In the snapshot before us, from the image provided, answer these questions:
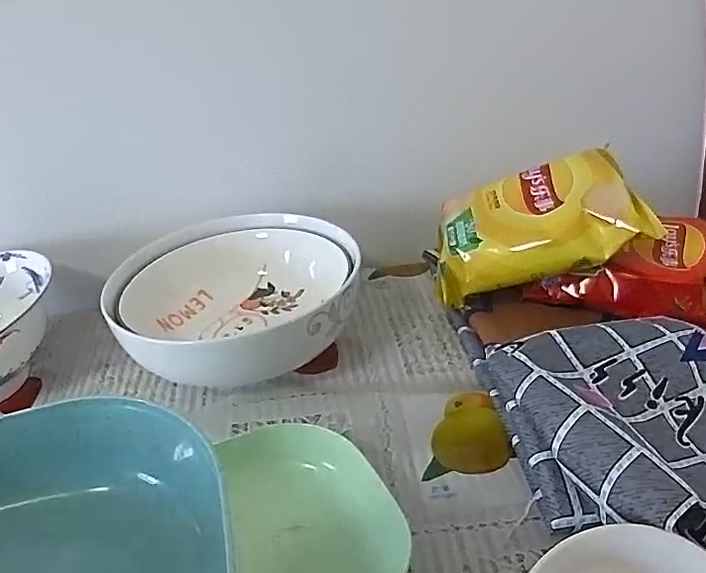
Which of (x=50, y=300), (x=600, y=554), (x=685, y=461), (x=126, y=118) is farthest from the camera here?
(x=50, y=300)

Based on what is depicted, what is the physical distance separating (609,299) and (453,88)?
0.744 ft

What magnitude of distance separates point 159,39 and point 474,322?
1.128ft

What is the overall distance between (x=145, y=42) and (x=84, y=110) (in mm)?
81

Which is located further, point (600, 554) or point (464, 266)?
point (464, 266)

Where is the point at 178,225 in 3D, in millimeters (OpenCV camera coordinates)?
(-157, -60, 550)

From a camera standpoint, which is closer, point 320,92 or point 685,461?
point 685,461

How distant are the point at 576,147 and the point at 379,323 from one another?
0.934ft

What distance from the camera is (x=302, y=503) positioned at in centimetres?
33.6

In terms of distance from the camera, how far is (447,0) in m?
0.50

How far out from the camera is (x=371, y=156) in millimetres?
554

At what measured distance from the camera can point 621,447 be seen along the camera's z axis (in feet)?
0.92

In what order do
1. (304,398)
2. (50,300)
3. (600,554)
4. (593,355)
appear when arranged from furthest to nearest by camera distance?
(50,300)
(304,398)
(593,355)
(600,554)

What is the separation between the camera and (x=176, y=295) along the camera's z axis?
1.641ft

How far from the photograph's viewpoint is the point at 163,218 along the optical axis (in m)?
0.54

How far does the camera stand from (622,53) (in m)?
0.54

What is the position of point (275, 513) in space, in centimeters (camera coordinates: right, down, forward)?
(-4.3, 12.9, 33.1)

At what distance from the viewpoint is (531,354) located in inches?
14.71

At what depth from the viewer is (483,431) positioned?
1.239 feet

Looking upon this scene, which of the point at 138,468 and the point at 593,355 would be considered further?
the point at 593,355

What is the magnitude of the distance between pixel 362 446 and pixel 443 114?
322 millimetres

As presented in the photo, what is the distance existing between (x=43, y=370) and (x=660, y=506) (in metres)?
0.47

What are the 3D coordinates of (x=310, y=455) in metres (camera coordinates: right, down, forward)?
(-0.025, 0.102, 0.360)
